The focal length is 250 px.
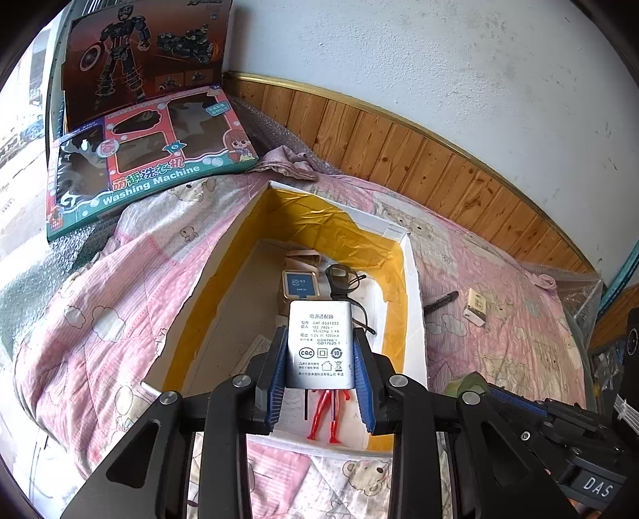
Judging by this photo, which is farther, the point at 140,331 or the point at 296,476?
the point at 140,331

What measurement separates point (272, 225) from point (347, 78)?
455 millimetres

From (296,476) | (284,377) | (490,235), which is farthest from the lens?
(490,235)

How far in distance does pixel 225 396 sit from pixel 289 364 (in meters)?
0.037

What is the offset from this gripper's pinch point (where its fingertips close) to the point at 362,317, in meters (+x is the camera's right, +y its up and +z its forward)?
(0.065, -0.034, 0.228)

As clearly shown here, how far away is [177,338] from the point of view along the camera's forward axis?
0.610 feet

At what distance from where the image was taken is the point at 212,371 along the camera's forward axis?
0.256 metres

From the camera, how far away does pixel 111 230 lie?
0.314 metres

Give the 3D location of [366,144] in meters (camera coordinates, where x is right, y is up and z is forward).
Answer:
(0.128, 0.345, 0.598)

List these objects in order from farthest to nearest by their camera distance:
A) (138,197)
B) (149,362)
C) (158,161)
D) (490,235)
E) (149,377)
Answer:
(490,235)
(158,161)
(138,197)
(149,362)
(149,377)

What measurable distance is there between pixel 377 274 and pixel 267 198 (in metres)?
0.221

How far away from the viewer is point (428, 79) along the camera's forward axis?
1.408 feet

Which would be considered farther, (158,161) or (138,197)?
(158,161)

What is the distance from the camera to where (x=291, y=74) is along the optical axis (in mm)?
503

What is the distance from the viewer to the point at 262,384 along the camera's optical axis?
0.252ft

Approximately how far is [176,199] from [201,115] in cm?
24.0

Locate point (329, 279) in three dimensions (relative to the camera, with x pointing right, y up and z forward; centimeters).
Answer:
(1.6, -1.3, 38.4)

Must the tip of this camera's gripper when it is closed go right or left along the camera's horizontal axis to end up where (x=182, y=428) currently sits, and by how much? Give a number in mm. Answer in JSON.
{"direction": "left", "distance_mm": 45}

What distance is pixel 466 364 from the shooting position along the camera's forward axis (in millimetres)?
360

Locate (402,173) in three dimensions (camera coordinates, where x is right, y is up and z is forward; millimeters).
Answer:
(234, 275, 627)

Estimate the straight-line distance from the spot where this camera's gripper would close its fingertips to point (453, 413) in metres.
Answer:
0.082

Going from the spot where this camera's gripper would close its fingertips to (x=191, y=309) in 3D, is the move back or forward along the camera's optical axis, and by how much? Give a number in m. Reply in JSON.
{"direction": "forward", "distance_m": 0.077}

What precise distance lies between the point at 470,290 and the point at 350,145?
48.3 centimetres

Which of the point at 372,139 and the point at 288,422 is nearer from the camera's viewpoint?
the point at 288,422

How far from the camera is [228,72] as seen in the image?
51.1cm

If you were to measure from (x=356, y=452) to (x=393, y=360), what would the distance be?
0.145 meters

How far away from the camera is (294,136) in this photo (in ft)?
2.022
